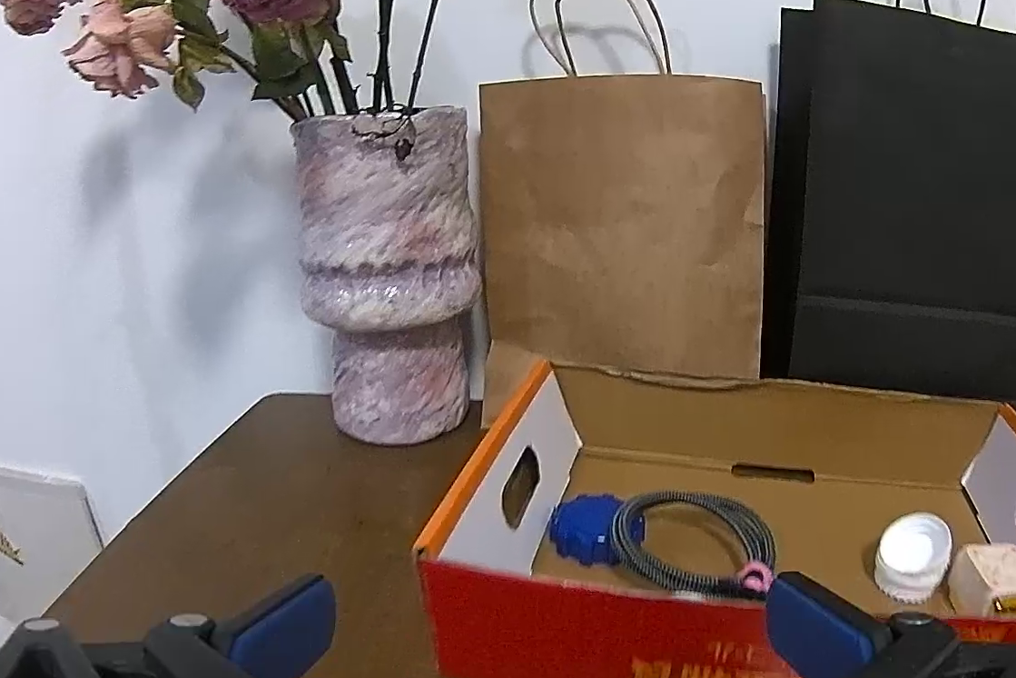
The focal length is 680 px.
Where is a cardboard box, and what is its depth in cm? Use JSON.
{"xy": [830, 463], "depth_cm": 45.0}
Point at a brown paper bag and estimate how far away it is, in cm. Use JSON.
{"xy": [618, 188], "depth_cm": 45.8}
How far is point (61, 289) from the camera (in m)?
0.618
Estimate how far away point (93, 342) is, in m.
0.641
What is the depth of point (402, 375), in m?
0.484
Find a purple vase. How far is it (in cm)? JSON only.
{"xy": [391, 241], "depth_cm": 42.7}
